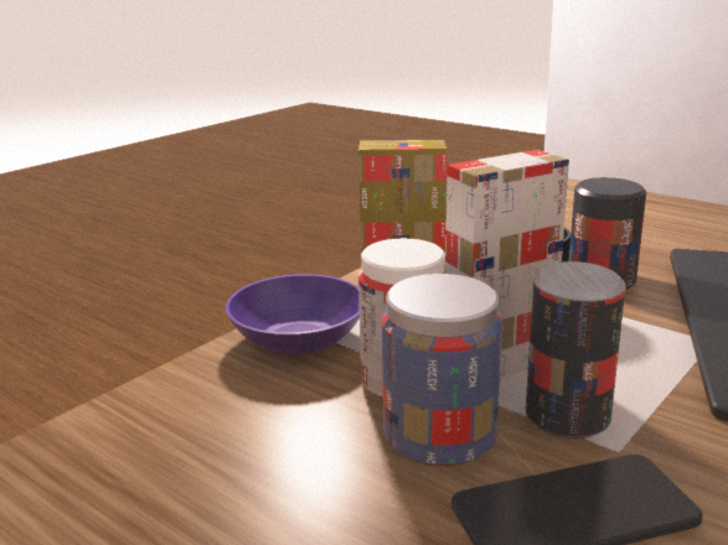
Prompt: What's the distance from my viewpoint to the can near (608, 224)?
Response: Roughly 0.807 m.

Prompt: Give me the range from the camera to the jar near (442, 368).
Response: Roughly 0.532 m.

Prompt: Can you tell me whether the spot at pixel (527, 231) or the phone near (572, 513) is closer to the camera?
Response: The phone near (572, 513).

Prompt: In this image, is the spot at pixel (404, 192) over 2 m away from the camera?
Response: No.

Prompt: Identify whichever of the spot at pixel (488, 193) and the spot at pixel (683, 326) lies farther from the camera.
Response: The spot at pixel (683, 326).

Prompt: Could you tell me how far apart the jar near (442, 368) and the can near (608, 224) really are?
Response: Roughly 0.360 m.

